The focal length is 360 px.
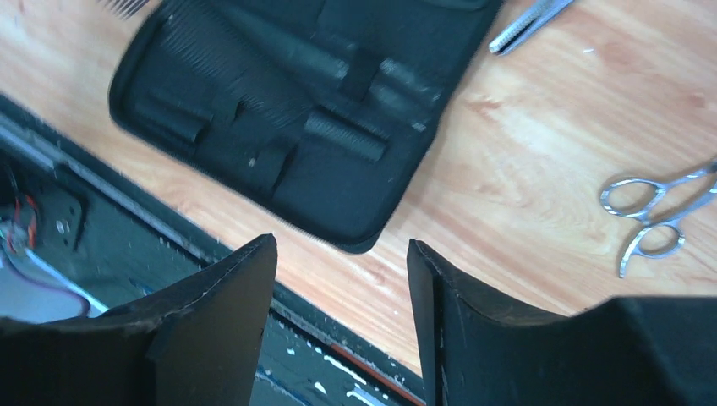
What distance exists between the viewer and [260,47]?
24.8 cm

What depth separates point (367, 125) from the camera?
0.784ft

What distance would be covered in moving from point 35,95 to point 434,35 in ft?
1.200

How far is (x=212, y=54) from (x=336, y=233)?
153 mm

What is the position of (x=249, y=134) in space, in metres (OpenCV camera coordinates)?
(-0.073, -0.046, 0.251)

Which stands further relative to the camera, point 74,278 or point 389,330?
point 74,278

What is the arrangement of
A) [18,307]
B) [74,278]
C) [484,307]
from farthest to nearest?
[18,307] > [74,278] > [484,307]

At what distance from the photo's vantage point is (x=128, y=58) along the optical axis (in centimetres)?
25.6

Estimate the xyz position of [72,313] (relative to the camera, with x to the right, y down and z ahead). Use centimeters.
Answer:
(-31.4, 12.5, 39.9)

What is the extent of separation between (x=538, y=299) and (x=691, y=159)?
0.122m

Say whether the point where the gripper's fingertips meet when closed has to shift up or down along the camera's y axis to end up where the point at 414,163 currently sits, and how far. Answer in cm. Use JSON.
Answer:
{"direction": "up", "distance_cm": 4.1}

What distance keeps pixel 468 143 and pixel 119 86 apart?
0.248 m

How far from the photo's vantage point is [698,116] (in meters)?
0.198

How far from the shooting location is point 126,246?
1.161 ft

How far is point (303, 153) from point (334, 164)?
2.3 cm

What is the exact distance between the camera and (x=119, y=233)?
1.152 ft

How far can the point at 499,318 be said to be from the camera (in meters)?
0.064

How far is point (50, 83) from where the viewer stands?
32.6 cm

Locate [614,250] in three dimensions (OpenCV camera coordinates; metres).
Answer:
(0.165, 0.032, 0.229)

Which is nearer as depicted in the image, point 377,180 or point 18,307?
point 377,180

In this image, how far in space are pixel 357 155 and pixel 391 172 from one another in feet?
0.082

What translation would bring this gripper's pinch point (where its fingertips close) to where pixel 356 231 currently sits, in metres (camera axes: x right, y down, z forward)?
(0.007, 0.002, 0.088)

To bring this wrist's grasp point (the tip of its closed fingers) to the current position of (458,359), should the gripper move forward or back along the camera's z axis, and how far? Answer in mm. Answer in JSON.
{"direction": "back", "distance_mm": 76}

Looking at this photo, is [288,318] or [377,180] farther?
[288,318]

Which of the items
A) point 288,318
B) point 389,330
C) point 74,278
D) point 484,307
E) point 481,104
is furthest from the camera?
point 74,278

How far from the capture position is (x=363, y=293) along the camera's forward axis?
291 millimetres

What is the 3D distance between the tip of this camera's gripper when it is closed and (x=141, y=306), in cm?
8.1
